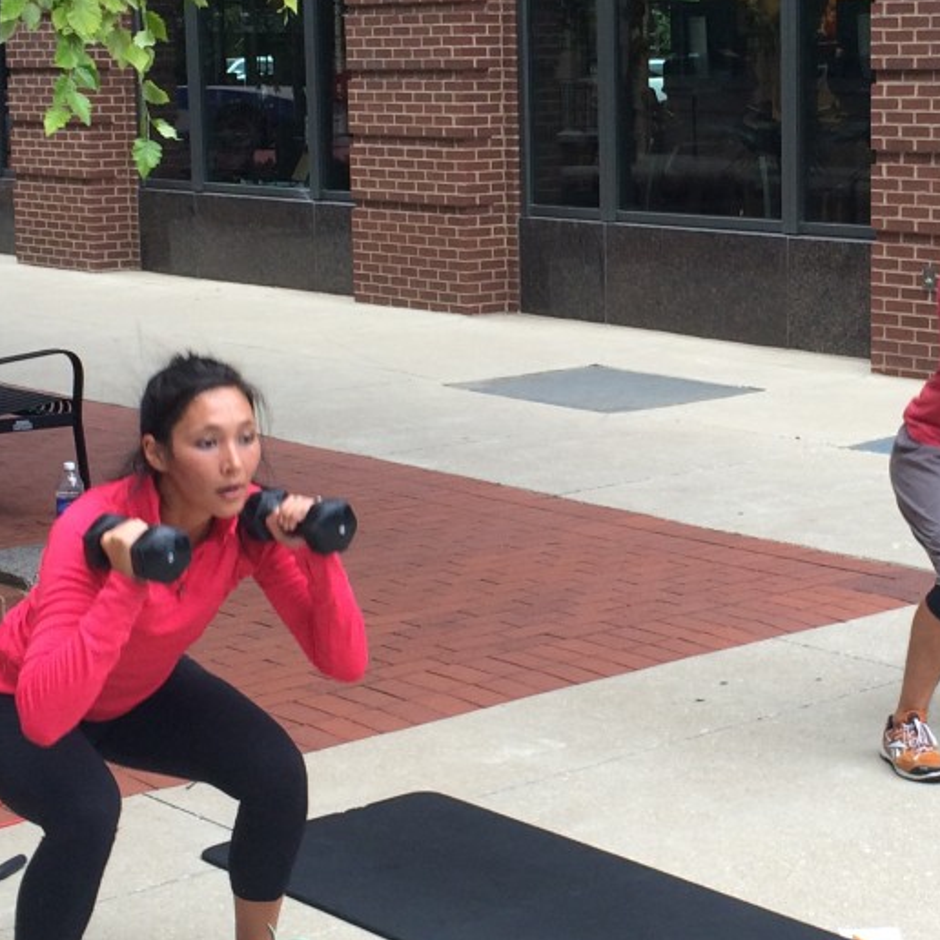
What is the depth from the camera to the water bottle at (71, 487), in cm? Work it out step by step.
Opposite edges: (74, 461), (61, 514)
Actual size across the view ≈ 19.2 cm
Size in the image = √((74 − 61)² + (514 − 461)²) = 55 px
Focal length ≈ 2390 px
Depth = focal length × actual size / size in the image = 2390 × 19.2 / 55 = 834.3 cm
